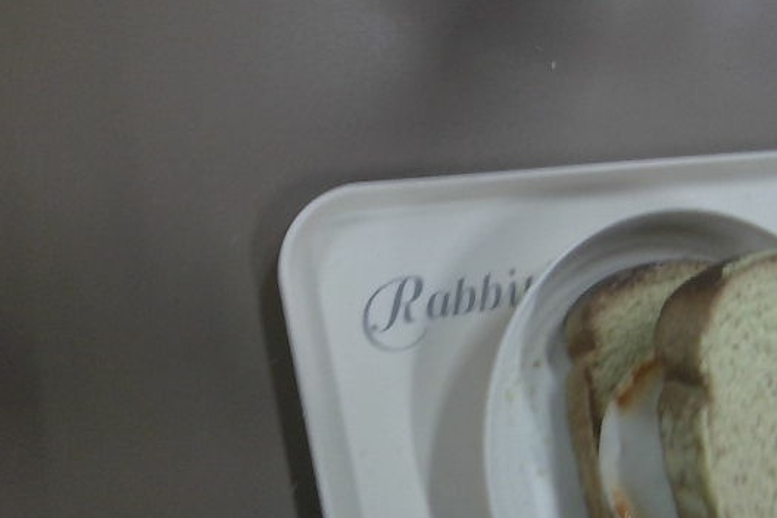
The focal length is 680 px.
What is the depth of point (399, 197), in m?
0.27
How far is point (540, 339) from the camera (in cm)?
27.2
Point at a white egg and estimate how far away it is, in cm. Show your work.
Position in the image: (636, 456)
Endpoints: (599, 474), (664, 463)
Apparent size = sqrt((664 - 599)^2 + (474 - 463)^2) = 66 px
True size: about 2.4 cm
Depth = focal length * true size / apparent size = 680 * 2.4 / 66 = 24.7 cm
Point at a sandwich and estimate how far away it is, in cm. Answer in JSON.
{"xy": [770, 418], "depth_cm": 24.8}
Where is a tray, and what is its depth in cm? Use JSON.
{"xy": [374, 403], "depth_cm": 24.6}
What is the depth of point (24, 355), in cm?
21.7
